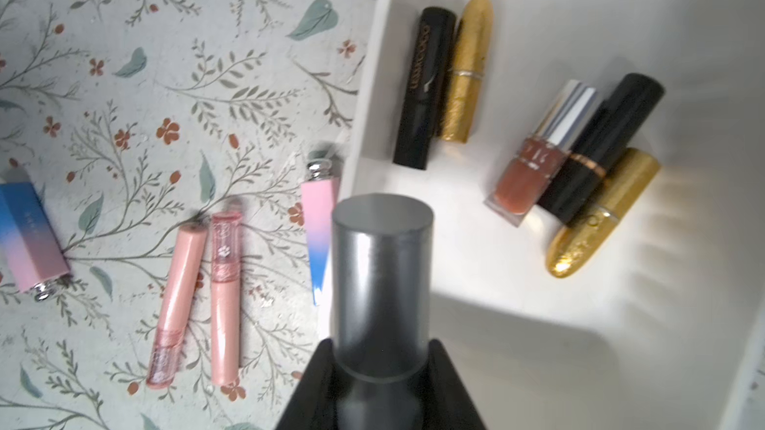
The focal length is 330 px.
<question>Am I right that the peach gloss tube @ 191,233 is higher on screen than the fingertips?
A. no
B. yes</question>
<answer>B</answer>
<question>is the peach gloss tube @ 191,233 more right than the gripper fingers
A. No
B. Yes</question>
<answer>A</answer>
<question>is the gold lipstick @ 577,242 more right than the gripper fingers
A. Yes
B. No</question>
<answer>A</answer>
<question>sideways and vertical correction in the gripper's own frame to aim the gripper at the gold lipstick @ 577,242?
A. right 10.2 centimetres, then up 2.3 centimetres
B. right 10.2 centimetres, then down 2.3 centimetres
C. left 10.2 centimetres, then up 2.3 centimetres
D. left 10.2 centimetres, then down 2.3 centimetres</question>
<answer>B</answer>
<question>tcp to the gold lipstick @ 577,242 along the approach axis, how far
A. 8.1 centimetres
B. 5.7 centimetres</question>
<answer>A</answer>
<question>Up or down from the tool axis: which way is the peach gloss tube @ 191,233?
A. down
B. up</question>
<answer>A</answer>
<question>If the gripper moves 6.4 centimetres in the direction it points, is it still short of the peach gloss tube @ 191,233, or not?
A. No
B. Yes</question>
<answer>B</answer>
